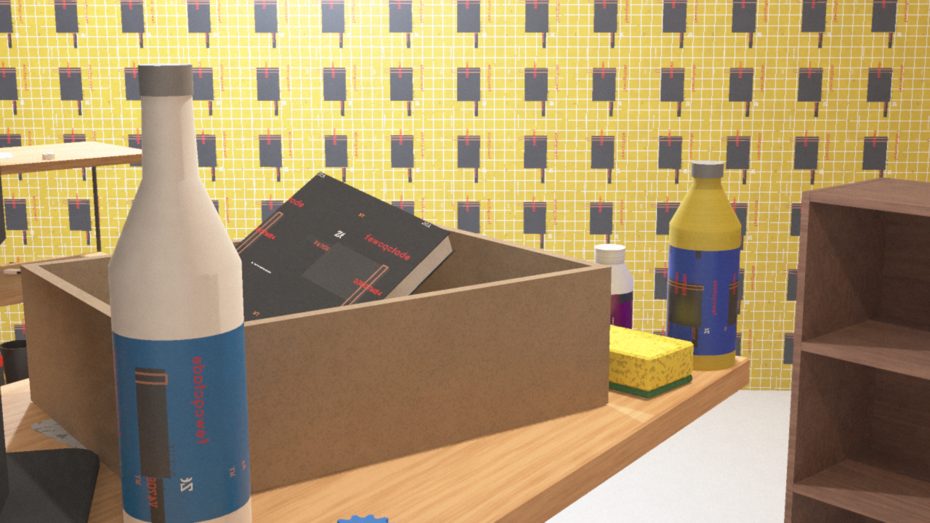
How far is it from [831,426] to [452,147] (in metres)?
1.752

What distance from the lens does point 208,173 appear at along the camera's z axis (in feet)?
12.742

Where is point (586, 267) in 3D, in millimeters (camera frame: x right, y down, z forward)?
(102, 5, 1001)

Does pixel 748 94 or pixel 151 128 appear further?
pixel 748 94

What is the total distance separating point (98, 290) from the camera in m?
1.047

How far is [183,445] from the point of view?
0.684m

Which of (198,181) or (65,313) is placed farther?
(65,313)

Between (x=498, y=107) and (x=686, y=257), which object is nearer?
(x=686, y=257)

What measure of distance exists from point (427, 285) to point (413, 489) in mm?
396

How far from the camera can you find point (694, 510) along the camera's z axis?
298.6 cm

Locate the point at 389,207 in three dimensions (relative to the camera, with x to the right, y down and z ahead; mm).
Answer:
(-66, -47, 1045)

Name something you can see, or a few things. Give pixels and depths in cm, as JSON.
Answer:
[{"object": "bottle", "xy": [178, 329], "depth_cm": 67.0}]

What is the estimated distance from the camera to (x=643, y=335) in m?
1.105

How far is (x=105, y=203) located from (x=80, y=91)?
36.8 centimetres

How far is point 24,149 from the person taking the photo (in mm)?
2339

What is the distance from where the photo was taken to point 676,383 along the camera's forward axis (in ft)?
3.510

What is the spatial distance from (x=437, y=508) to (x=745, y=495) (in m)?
2.420

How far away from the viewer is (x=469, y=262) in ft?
3.783
